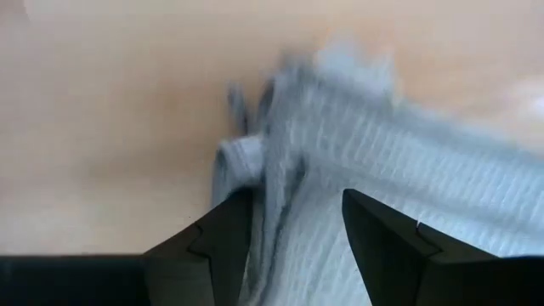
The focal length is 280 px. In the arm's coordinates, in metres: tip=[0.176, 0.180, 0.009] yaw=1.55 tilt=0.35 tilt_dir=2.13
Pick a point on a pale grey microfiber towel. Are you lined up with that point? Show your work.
Pale grey microfiber towel: at (333, 141)
Where the gripper would land: (287, 192)
Error right in the image: about 0.024 m
Error up in the image: about 0.021 m
Image right, in the arm's axes = (cos(yaw), sin(yaw)) = (cos(1.55), sin(1.55)) = (0.021, 1.000)
Image up, in the arm's axes = (-sin(yaw), cos(yaw)) = (-1.000, 0.021)
Move = error right * image right + error up * image up = 0.024 * (0.021, 1.000) + 0.021 * (-1.000, 0.021) = (-0.020, 0.024) m
Goal = tip + move = (0.176, 0.180) + (-0.020, 0.024) = (0.156, 0.204) m
Distance to move = sqrt((-0.020)^2 + 0.024^2) = 0.031 m
Lined up (within 0.02 m)? 0.031 >= 0.02, so no
